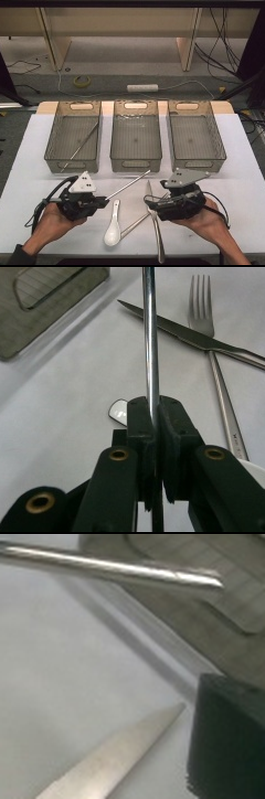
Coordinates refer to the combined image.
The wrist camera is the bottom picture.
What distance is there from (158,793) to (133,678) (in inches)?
2.27

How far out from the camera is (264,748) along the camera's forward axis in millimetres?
87

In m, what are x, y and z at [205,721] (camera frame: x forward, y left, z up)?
(0.102, -0.013, -0.011)

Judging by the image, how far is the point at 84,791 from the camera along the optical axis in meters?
0.205

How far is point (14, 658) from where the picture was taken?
0.239 m

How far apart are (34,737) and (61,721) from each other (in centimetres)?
1.5

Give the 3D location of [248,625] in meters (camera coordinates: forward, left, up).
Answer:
(0.229, -0.047, 0.018)

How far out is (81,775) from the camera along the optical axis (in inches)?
8.17

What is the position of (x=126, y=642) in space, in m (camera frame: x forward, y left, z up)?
(0.259, 0.004, 0.012)

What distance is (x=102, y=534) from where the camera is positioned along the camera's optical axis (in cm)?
26.5

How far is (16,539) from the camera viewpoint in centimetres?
28.6

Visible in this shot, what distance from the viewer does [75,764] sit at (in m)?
0.216

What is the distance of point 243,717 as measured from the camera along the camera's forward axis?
92mm

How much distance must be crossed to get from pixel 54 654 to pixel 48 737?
0.046 meters

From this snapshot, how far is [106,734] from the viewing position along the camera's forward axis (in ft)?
0.746
